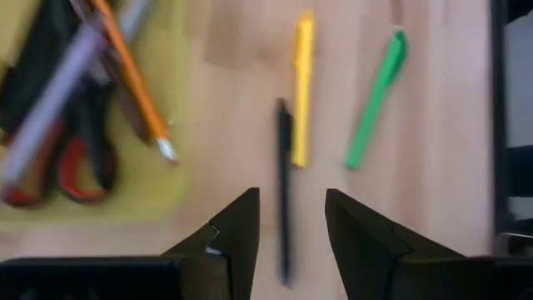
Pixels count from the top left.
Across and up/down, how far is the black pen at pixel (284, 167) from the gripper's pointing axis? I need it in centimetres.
0.2 to the right and 2.8 down
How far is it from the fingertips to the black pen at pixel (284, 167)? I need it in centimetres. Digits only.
10.6
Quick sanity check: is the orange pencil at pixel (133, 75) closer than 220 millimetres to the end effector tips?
yes
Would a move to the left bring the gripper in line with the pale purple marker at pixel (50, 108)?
yes
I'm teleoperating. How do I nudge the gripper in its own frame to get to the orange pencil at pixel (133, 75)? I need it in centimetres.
11.0 to the left, 4.2 up and 10.7 forward
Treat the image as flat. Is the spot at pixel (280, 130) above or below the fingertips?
above
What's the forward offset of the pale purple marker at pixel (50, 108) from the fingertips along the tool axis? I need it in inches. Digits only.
3.0
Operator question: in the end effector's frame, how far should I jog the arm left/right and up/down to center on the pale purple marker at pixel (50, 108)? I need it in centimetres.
15.3 to the left and 2.3 up
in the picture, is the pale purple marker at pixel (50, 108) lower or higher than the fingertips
higher
